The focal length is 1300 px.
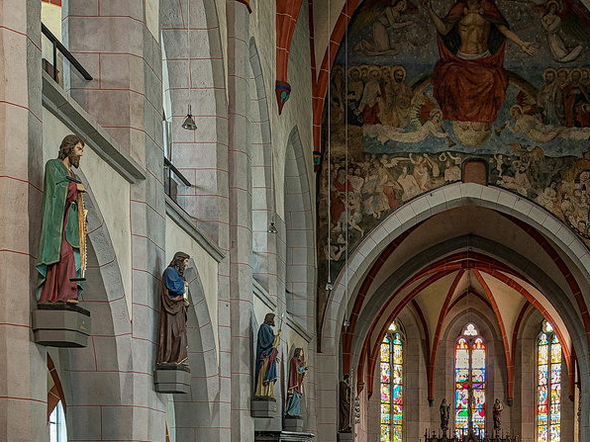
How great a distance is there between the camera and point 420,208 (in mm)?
27360

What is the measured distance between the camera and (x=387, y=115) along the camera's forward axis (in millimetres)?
27483

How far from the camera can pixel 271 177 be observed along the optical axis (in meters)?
22.4

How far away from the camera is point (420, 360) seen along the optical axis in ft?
148

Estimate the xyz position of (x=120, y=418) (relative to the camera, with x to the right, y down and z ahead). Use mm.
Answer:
(-1649, 1893, 12634)

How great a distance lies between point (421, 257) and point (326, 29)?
10561 mm

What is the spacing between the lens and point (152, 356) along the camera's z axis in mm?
13408

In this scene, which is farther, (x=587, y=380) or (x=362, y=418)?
(x=362, y=418)

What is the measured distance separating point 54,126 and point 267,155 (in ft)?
36.9

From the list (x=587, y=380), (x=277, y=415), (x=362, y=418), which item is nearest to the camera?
(x=277, y=415)

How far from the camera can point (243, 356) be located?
18418 millimetres

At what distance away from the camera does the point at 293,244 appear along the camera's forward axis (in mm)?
27109

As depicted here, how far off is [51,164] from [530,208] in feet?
60.4

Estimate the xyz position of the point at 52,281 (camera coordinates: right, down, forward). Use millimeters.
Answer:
(-1729, 437, 9606)

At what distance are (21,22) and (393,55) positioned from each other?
18.3 metres

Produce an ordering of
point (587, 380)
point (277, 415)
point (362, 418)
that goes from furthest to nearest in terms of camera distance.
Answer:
1. point (362, 418)
2. point (587, 380)
3. point (277, 415)

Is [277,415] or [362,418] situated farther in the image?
[362,418]

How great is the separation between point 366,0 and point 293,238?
17.1 feet

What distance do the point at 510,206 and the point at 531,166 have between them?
94cm

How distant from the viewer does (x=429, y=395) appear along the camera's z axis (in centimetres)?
4471

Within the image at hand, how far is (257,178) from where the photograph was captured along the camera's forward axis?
2197 centimetres

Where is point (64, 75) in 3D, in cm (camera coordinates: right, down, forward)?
(-243, -155, 1419)
